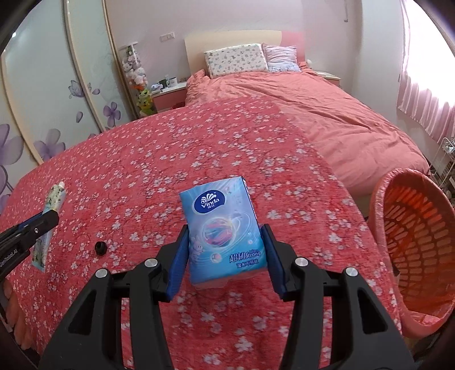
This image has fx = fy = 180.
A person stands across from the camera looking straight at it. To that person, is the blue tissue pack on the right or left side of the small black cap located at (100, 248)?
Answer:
Left
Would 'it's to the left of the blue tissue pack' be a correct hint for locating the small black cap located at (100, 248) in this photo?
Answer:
Yes
